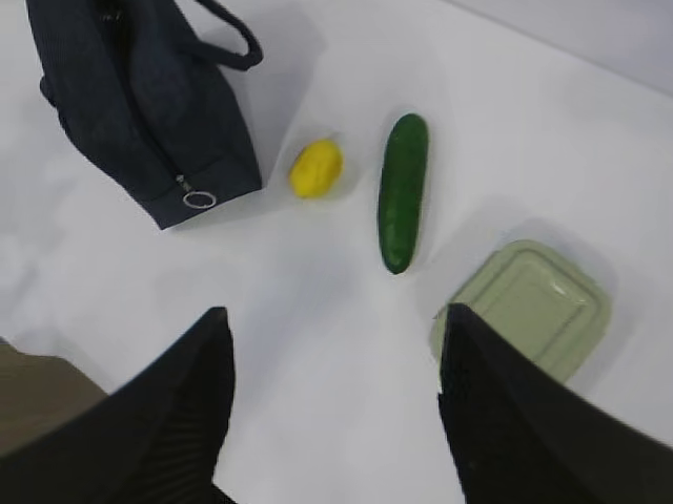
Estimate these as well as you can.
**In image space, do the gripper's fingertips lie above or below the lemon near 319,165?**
below

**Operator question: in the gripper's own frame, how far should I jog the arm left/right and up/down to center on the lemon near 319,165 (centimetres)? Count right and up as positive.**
-0.8, -8.0

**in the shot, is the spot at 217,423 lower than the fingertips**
yes

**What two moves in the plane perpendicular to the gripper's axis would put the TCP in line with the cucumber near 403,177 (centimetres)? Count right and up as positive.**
7.5, -8.6

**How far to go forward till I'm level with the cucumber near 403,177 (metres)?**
0.379

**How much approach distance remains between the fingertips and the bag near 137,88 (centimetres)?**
32.6

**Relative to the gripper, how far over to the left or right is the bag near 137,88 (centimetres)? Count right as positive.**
-14.9

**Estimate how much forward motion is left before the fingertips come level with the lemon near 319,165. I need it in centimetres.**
40.3

